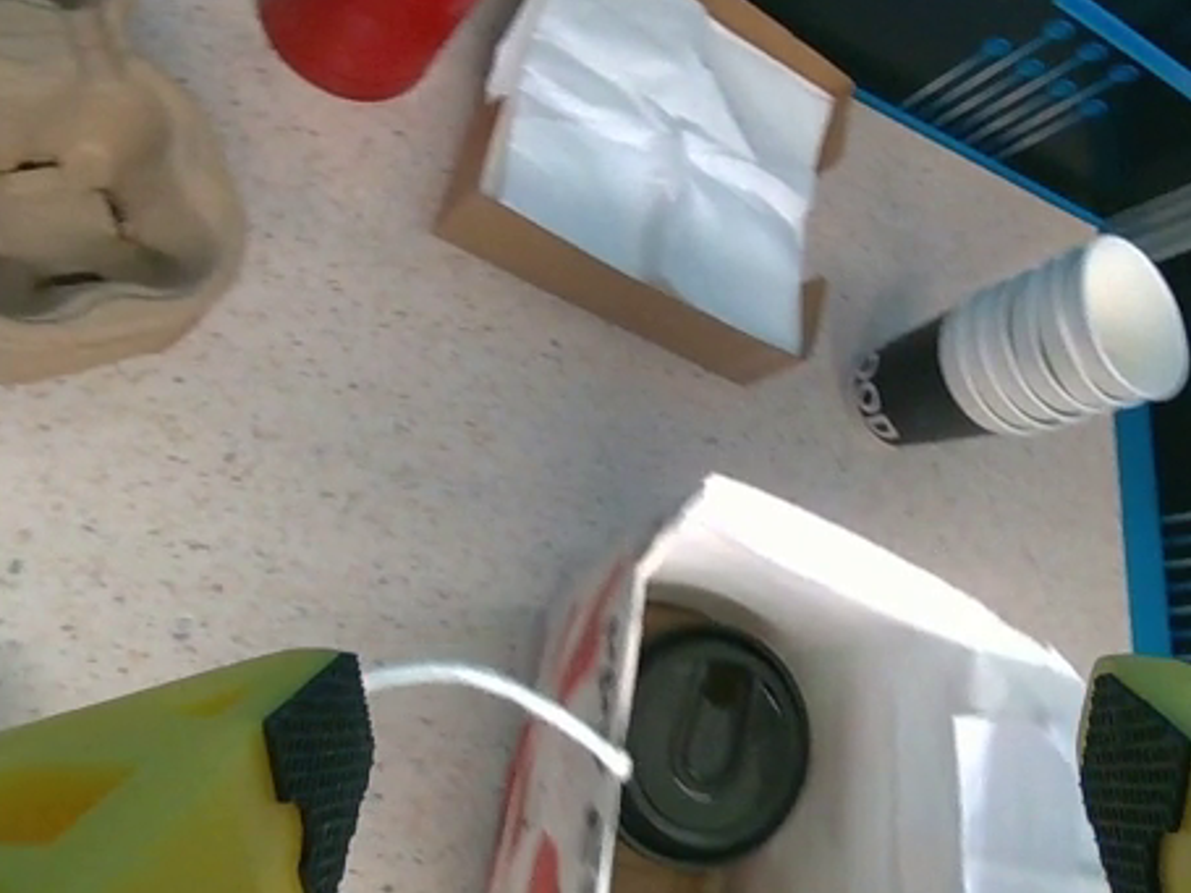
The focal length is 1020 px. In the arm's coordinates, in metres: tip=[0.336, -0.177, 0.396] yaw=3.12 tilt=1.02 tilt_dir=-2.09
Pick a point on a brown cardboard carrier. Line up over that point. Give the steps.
Brown cardboard carrier: at (56, 221)
Where the gripper would land: (95, 713)
Gap right in the image ≈ -0.053 m
Gap up in the image ≈ 0.169 m
Image right, in the arm's axes = (cos(yaw), sin(yaw)) = (cos(3.12), sin(3.12)) = (-1.000, 0.022)
Image up, in the arm's axes = (-sin(yaw), cos(yaw)) = (-0.022, -1.000)
Move = gap right × image right + gap up × image up = -0.053 × (-1.000, 0.022) + 0.169 × (-0.022, -1.000) = (0.049, -0.170) m
New position = tip + move = (0.336, -0.177) + (0.049, -0.170) = (0.385, -0.347) m
Distance to move = √(0.049² + (-0.170)²) = 0.177 m
Lined up before the move (within 0.02 m)? 0.177 ≥ 0.02, so no
